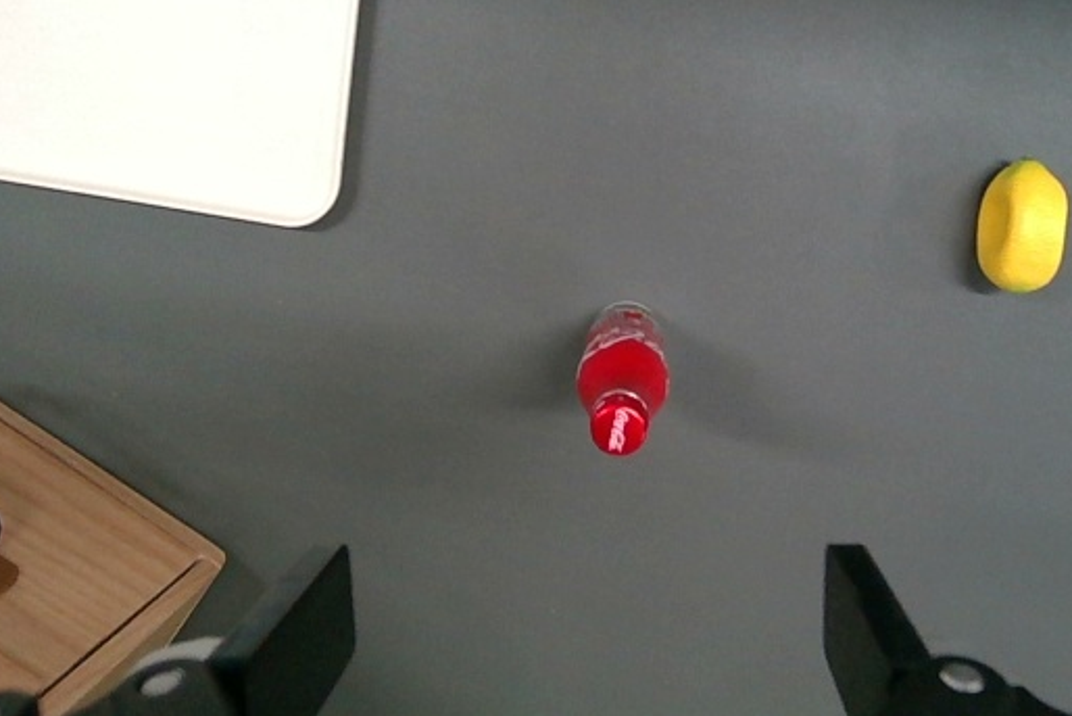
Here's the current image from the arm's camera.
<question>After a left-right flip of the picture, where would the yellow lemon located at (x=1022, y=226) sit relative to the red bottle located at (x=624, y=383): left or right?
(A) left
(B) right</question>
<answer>A</answer>
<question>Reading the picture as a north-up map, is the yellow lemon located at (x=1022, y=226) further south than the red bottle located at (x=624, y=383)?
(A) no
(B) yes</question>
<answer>A</answer>
